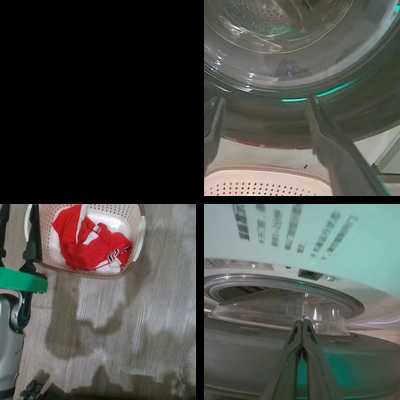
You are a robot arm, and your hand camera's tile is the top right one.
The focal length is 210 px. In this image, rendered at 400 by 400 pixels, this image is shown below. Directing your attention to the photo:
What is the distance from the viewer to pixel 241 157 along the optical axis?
0.469 metres

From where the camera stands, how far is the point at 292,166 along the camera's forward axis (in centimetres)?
50.8

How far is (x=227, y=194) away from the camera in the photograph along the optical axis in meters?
0.439

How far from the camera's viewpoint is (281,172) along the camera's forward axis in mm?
429

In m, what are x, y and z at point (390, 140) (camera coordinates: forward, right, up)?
(0.483, 0.184, -0.089)

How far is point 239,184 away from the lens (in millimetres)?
426

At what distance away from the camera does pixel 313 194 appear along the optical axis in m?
0.455

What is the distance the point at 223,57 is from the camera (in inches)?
12.43

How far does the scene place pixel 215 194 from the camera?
0.420 metres

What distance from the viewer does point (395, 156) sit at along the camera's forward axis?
1.746ft
